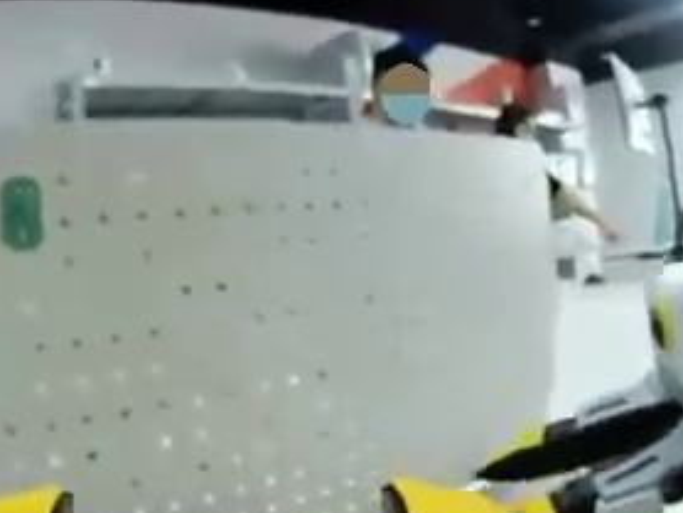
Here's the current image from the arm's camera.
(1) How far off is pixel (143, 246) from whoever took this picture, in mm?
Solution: 318mm
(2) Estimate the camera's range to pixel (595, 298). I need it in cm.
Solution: 153cm
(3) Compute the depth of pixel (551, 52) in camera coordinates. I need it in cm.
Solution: 446cm
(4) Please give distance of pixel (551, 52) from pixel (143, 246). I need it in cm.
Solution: 506cm
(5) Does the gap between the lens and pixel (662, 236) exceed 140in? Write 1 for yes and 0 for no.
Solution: 0
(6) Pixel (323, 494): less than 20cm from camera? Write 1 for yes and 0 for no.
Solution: 0
